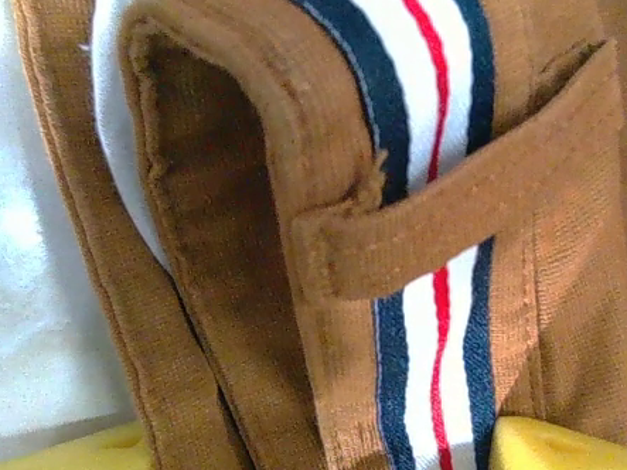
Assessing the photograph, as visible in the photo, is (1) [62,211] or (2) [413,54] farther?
(1) [62,211]

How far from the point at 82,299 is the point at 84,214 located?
1.8cm

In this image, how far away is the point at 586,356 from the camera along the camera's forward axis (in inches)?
3.41

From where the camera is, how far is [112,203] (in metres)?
0.075

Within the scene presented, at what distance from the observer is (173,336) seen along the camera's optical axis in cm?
7.5

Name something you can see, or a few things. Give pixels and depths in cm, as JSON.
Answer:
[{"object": "striped waistband", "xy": [419, 177], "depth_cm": 6.6}]

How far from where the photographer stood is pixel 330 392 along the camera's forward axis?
2.82 inches

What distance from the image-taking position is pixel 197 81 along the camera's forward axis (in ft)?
0.224

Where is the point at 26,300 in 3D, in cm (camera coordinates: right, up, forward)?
(-4.2, -1.0, 8.3)

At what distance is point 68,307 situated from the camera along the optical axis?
86mm

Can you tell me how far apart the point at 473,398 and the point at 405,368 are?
0.043ft

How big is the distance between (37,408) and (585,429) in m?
0.085

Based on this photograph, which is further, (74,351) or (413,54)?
(74,351)

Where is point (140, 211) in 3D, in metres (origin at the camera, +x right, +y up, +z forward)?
(-0.023, 0.003, 0.074)

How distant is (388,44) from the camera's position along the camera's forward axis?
0.200ft

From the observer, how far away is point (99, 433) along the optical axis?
0.082 meters

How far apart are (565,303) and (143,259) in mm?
63
